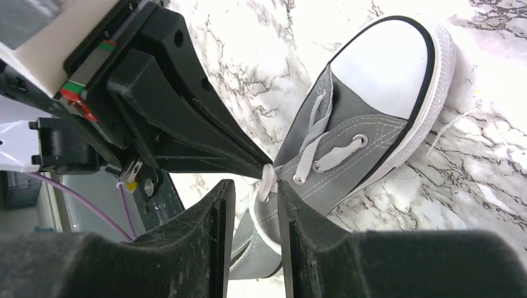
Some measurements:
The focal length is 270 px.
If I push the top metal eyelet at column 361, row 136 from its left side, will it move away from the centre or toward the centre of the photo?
away from the centre
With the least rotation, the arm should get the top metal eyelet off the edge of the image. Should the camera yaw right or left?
left
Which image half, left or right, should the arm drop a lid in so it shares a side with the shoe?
right
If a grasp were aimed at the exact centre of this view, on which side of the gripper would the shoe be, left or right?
right
